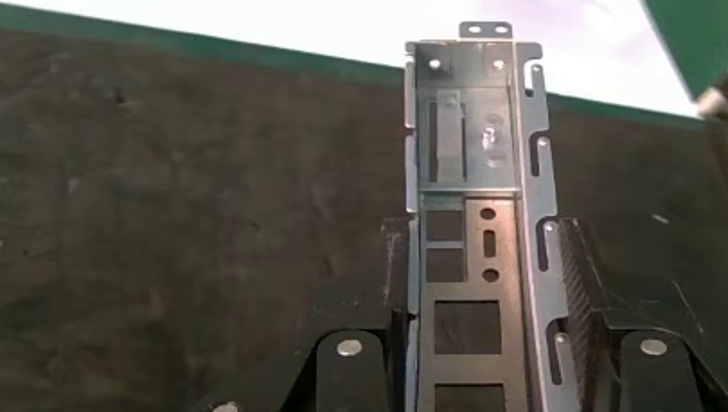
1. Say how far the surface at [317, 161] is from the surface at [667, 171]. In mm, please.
About 166 millimeters.
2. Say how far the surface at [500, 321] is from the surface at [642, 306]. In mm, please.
About 41 millimeters.
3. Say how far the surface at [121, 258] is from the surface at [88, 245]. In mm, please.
About 9 millimeters.
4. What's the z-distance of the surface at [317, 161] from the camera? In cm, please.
About 26.8 centimeters.
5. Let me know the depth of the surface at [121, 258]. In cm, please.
About 22.0 centimeters.
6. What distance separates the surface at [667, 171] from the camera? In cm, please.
About 33.8 centimeters.
